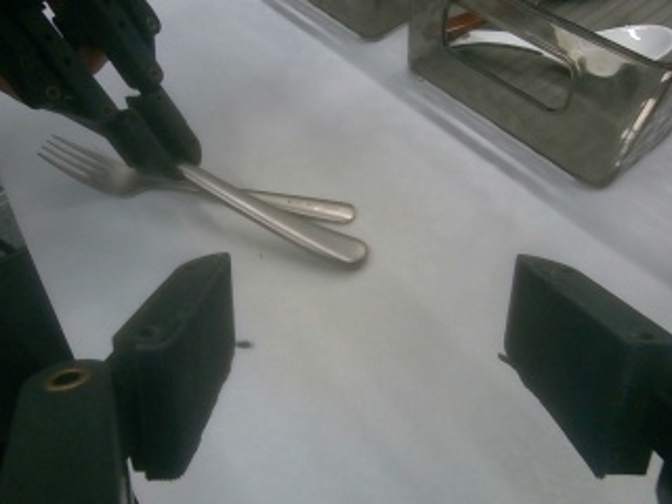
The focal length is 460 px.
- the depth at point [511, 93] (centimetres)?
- 24.6 cm.
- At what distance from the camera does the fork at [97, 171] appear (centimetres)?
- 28.1 cm.
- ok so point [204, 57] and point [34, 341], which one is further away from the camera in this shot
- Point [204, 57].
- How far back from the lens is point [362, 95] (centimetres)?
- 30.1 cm.
